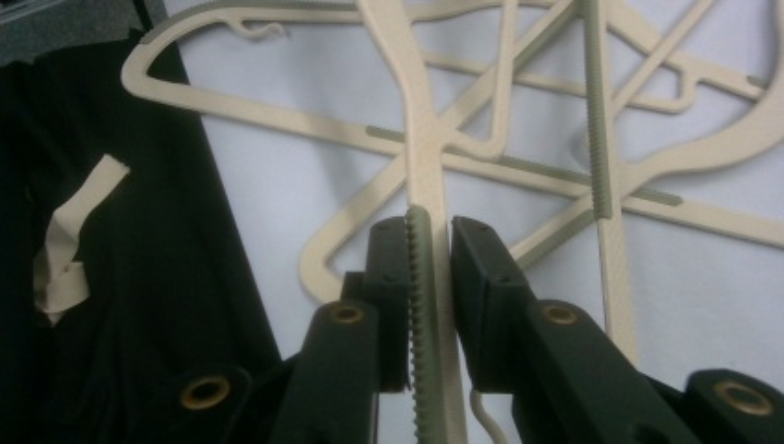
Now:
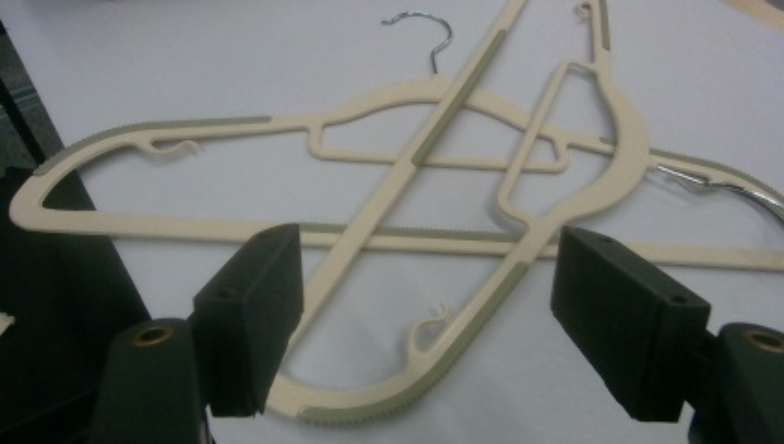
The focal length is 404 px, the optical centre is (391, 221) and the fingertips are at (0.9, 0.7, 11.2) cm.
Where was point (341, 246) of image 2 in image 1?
[406, 160]
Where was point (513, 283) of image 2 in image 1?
[576, 230]
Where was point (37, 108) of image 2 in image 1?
out of view
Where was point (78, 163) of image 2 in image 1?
[178, 35]
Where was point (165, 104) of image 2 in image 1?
out of view
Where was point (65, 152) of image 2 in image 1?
[168, 22]
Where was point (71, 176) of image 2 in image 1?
[171, 48]
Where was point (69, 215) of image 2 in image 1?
[168, 86]
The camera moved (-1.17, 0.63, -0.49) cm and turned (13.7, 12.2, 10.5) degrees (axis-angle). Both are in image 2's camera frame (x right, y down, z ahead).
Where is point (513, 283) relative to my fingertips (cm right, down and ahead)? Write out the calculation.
Match in image 1: (576, 230)
Lens distortion: small
Corrected for the turn = (576, 230) rotated by (-13.7, -12.2, -10.5) degrees = (490, 299)
Parallax in x = 490 - 513 = -23 px
Pixels from centre = 490 - 391 = 99 px
Depth = (focal length · move right - pixels from centre · move ahead) / parallax = (404 · (-1.17) - 99 · (-0.49)) / (-23) = (-472.68 - (-48.51)) / (-23) = -424.17 / (-23) = 18.4 cm
Right of the camera = (x - centre x) · depth / focal length = (513 - 391) · 18.4 / 404 = 5.6 cm
Down from the camera = (y - centre y) · depth / focal length = (283 - 221) · 18.4 / 404 = 2.8 cm
From the fingertips = (right, down, depth) - fingertips = (5.6, 2.8, 18.4) - (0.9, 0.7, 11.2) = (4.7, 2.1, 7.2) cm
If I closed now, would that point be between the fingertips? no
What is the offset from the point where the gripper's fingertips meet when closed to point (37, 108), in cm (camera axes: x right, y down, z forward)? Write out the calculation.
Match in image 1: out of view, so can't triangulate
Estimated depth ≈ 23.4 cm
Right of the camera ≈ -20.7 cm
Down from the camera ≈ -6.7 cm
From the fingertips = (right, down, depth) - fingertips = (-20.7, -6.7, 23.4) - (0.9, 0.7, 11.2) = (-21.6, -7.4, 12.2) cm
If I closed now, would that point be between the fingertips? no
